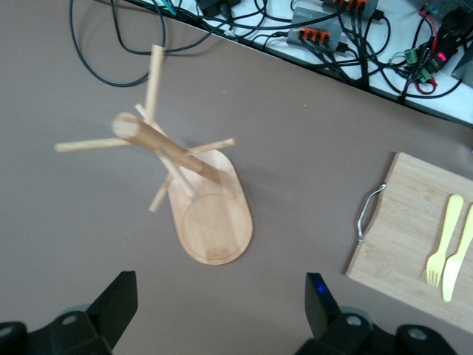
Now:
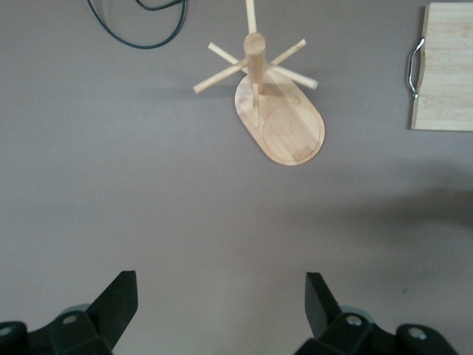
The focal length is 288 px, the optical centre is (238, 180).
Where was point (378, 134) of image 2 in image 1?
[308, 266]
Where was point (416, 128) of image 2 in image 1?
[350, 276]
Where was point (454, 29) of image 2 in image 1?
[418, 188]
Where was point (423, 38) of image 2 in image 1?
[385, 184]
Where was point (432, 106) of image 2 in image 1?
[374, 259]
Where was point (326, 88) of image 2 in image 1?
[269, 194]
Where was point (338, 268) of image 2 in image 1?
out of view
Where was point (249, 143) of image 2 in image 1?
[167, 219]
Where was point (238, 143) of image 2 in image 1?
[156, 214]
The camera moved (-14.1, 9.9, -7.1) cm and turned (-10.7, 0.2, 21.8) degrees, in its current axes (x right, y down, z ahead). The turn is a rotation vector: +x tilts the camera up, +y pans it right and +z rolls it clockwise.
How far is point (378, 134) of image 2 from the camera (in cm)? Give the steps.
Same point in image 1: (308, 266)
Lens distortion: small
With the camera's turn undone = (308, 266) rotated by (10.7, -0.2, -21.8) degrees = (321, 181)
Shift in x = 321 - 378 = -57 px
Pixels from centre = 321 - 238 = 83 px
Depth = (focal length × move right - pixels from centre × move ahead) / shift = (288 × (-14.1) - 83 × (-7.1)) / (-57) = (-4060.8 - (-589.3)) / (-57) = -3471.5 / (-57) = 60.9 cm
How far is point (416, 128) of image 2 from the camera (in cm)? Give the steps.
Same point in image 1: (350, 276)
Lens distortion: small
With the camera's turn undone = (350, 276) rotated by (10.7, -0.2, -21.8) degrees = (362, 174)
Shift in x = 362 - 416 = -54 px
Pixels from centre = 362 - 238 = 124 px
Depth = (focal length × move right - pixels from centre × move ahead) / shift = (288 × (-14.1) - 124 × (-7.1)) / (-54) = (-4060.8 - (-880.4)) / (-54) = -3180.4 / (-54) = 58.9 cm
